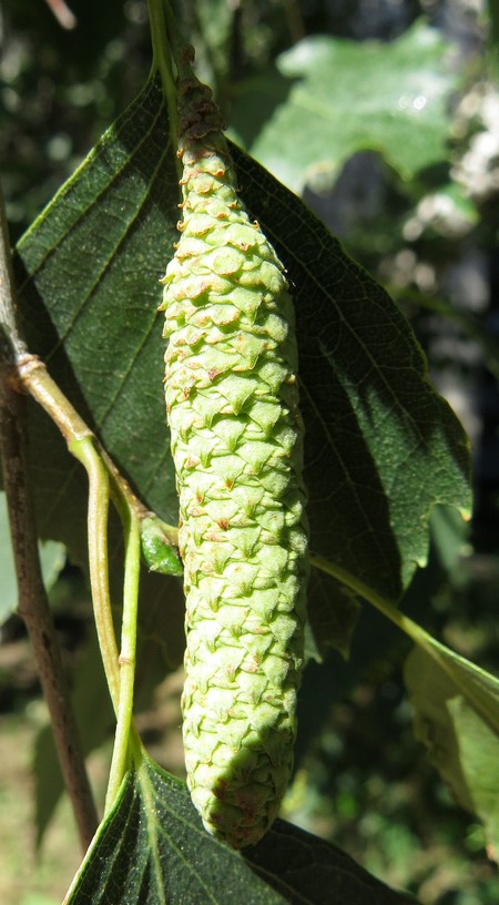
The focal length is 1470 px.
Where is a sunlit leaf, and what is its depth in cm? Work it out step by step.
Position in the image: (348, 107)
Edge pixels: (233, 129), (455, 84)
Span in pixels = sqrt((455 - 233)**2 + (129 - 84)**2) = 227 px
True span ~ 1.6 cm
Depth = focal length * true span / span in pixels = 1470 * 1.6 / 227 = 10.4 cm
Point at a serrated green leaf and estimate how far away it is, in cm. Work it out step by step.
Position in the image: (335, 339)
Edge pixels: (42, 220), (464, 508)
Span in pixels = sqrt((464 - 42)**2 + (508 - 220)**2) = 511 px
True span ~ 2.2 cm
Depth = focal length * true span / span in pixels = 1470 * 2.2 / 511 = 6.3 cm
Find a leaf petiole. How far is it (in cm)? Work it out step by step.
Position in the image: (125, 658)
Edge pixels: (105, 811), (134, 514)
Span in pixels = sqrt((134 - 105)**2 + (811 - 514)**2) = 298 px
True span ~ 1.1 cm
Depth = focal length * true span / span in pixels = 1470 * 1.1 / 298 = 5.4 cm
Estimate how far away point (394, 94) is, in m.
0.105
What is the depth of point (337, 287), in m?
0.061
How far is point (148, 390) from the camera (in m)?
0.065
